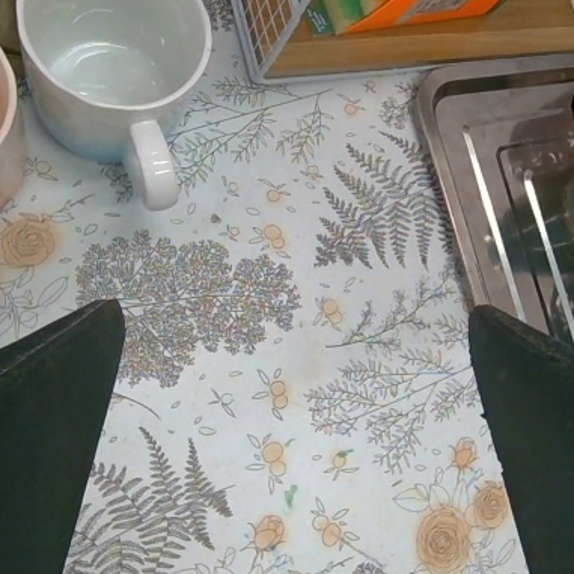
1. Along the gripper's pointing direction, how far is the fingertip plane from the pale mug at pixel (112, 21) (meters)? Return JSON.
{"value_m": 0.224}
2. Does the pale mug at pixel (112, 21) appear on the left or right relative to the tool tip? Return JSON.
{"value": "left"}
